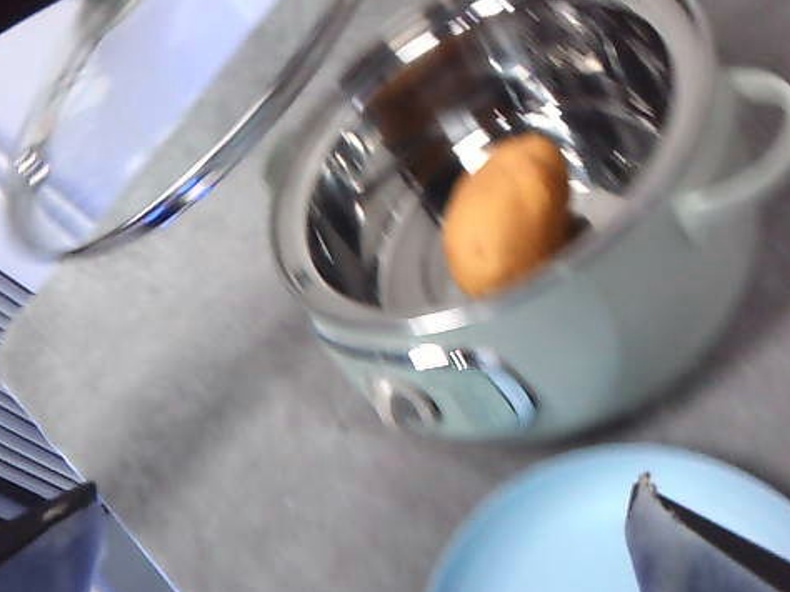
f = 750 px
Operator: so is the potato left of the tool tip or what
Robot: no
Operator: How far ahead along the tool axis is the potato from the TCP? Reply in plain English.
Robot: The axial distance from the jaws to the potato is 0.264 m.
